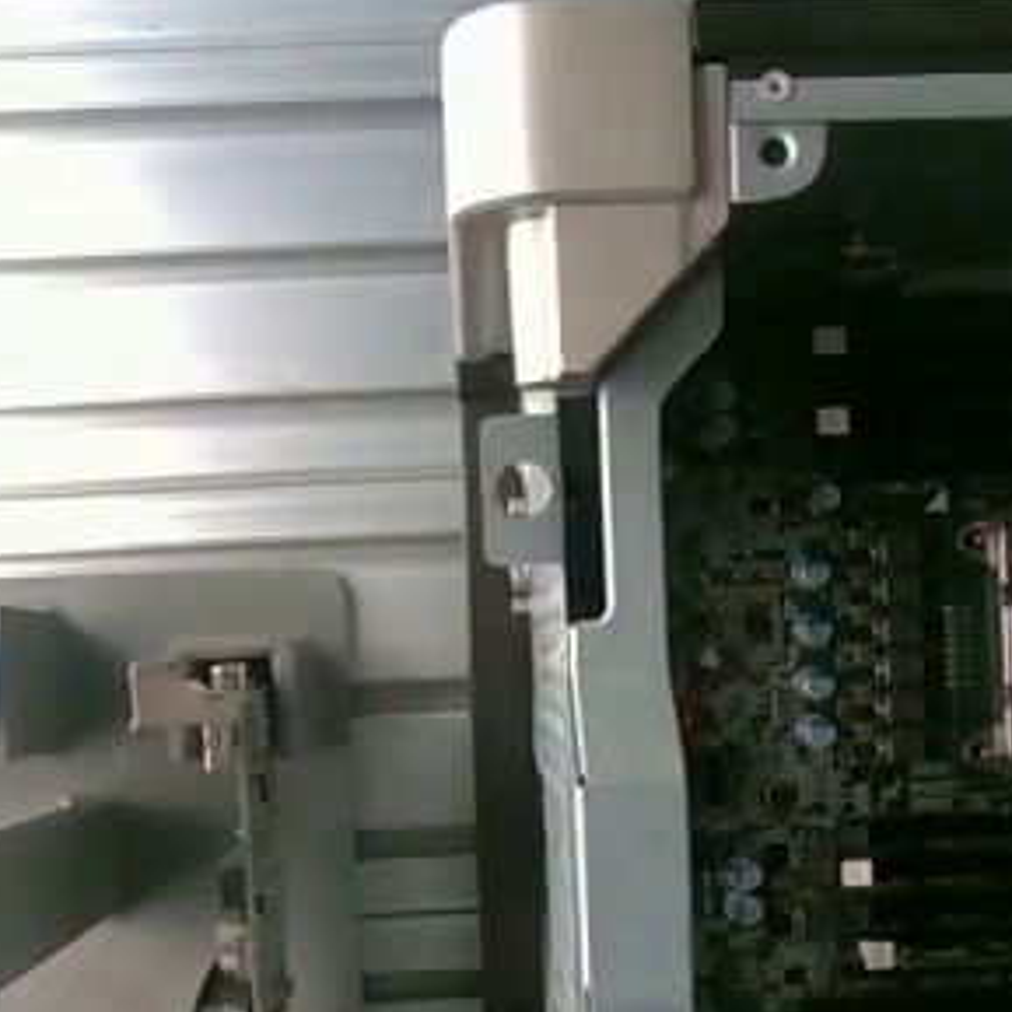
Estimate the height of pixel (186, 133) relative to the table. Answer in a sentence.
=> Its height is 0.000 metres.
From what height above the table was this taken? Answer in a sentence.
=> It's 0.375 metres up.
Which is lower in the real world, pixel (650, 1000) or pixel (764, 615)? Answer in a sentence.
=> It's pixel (764, 615).
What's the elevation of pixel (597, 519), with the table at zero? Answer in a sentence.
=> Its height is 0.148 metres.
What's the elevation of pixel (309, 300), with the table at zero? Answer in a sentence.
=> Its height is 0.000 metres.
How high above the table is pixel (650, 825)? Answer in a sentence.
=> It's 0.165 metres up.
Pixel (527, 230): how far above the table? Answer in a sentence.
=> It's 0.157 metres up.
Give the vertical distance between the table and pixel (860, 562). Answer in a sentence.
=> Its height is 0.015 metres.
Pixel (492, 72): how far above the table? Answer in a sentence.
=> Its height is 0.163 metres.
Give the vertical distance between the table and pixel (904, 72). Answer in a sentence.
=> It's 0.164 metres up.
